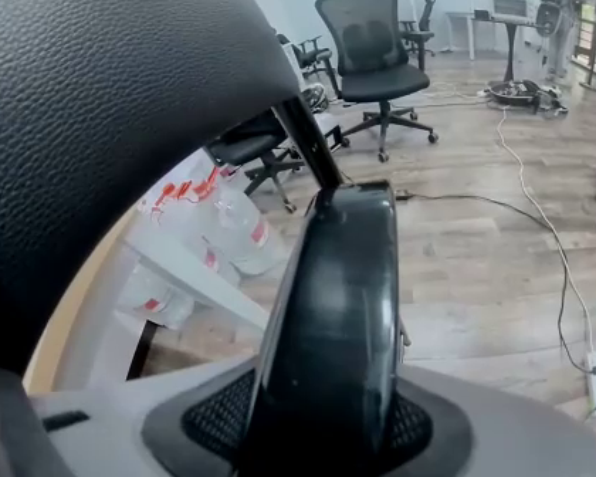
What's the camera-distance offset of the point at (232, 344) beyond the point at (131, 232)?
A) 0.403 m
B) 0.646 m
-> B
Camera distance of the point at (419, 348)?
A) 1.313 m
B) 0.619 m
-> B
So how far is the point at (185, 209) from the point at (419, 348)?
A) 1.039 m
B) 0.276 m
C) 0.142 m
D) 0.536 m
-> A
